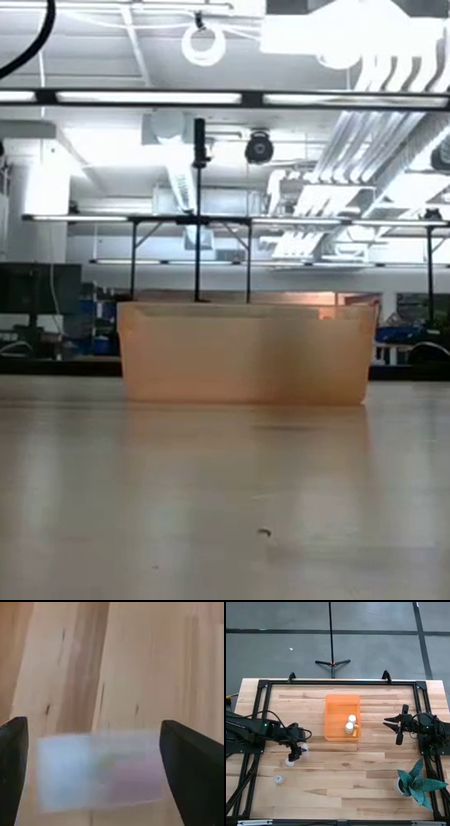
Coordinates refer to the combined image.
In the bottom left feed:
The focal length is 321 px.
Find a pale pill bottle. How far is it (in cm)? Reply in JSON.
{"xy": [99, 771], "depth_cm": 17.2}
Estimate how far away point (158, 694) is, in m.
0.19
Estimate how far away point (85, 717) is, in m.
0.18
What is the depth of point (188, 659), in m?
0.20
